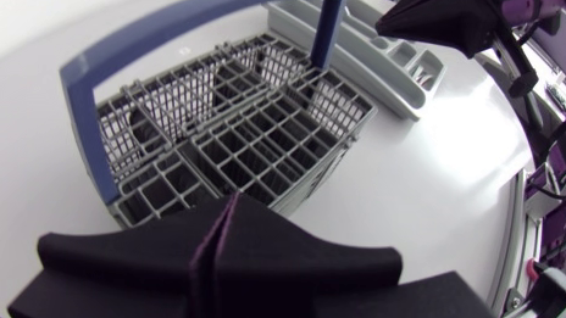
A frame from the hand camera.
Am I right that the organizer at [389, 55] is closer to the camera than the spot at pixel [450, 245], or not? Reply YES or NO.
NO

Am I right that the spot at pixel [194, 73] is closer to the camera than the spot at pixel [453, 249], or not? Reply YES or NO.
YES

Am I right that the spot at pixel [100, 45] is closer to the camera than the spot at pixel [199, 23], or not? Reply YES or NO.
YES

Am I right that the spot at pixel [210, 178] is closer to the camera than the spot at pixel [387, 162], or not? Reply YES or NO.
YES

